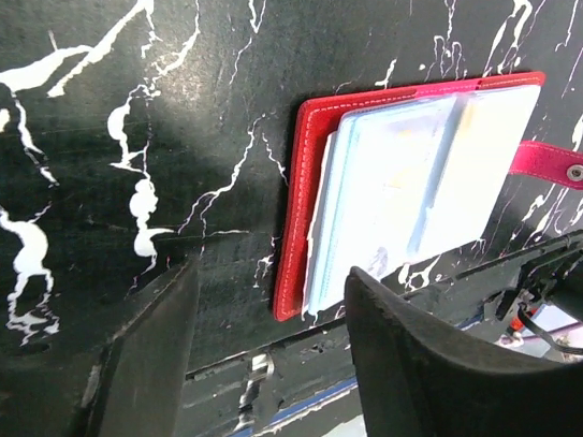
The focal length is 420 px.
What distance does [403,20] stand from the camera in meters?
0.152

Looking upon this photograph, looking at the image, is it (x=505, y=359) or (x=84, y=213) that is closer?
(x=505, y=359)

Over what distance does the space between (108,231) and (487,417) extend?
11.0 centimetres

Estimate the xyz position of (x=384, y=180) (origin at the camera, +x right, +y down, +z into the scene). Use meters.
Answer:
(0.039, -0.016, 0.178)

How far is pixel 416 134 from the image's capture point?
0.574 ft

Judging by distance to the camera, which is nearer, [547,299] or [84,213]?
[84,213]

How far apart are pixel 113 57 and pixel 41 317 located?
8.2cm

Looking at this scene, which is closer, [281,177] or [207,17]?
[207,17]

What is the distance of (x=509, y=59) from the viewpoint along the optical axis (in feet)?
0.671

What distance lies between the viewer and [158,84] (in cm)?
11.2

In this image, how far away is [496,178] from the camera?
23.6 centimetres

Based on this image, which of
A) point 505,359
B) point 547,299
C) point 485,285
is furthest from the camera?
point 547,299

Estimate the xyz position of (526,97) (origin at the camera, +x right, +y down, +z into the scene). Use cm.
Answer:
(11.6, -6.0, 21.1)

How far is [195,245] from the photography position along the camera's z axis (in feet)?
0.489

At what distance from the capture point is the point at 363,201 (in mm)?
176

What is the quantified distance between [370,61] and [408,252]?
0.107m

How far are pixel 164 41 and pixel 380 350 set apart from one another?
0.307 feet

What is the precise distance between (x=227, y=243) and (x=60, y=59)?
83 mm

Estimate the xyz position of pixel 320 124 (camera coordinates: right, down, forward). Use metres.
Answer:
(0.010, -0.032, 0.146)

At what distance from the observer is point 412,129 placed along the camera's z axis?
0.564 ft

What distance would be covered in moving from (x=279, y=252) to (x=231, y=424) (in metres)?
0.120

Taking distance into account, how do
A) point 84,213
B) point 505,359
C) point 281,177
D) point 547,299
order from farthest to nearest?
point 547,299 > point 281,177 > point 84,213 > point 505,359

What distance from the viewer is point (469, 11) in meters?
0.170
